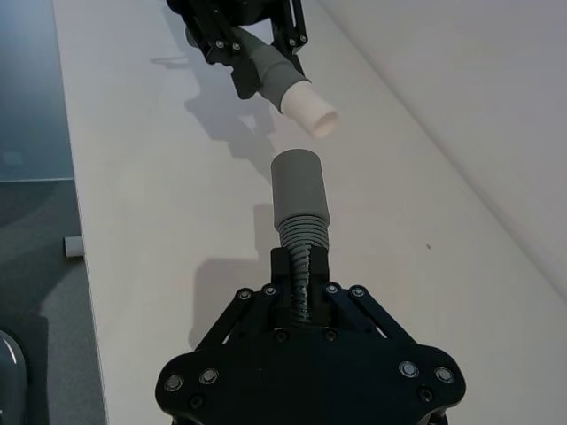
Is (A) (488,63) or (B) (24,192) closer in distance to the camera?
(A) (488,63)

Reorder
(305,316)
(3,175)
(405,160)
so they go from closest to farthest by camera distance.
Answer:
(305,316) < (405,160) < (3,175)

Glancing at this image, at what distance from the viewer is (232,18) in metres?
0.22

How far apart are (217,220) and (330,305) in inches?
7.24

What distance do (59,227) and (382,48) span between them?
1.11 m

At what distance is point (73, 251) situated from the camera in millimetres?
1094

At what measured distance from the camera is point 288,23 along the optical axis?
222mm

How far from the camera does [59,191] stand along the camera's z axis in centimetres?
120.8

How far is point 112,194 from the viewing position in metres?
0.30

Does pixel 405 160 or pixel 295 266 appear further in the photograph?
pixel 405 160

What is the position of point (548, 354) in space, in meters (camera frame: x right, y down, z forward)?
(0.250, 0.135, 0.327)

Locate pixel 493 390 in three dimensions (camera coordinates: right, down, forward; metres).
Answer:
(0.175, 0.149, 0.289)

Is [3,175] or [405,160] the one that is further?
[3,175]

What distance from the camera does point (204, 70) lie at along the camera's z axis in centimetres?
42.9

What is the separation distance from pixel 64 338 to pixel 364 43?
1.06 meters

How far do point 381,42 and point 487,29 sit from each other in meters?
0.19

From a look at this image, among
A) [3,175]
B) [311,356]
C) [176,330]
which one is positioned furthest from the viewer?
[3,175]

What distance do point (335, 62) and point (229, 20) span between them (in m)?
0.36

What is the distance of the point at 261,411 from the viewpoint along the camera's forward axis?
91mm

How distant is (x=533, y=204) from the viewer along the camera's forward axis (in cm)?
43.3

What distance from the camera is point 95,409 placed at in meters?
0.89

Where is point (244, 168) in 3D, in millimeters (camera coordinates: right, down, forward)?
(-41, -44, 350)

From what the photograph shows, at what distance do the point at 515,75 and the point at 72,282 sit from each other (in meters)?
1.18
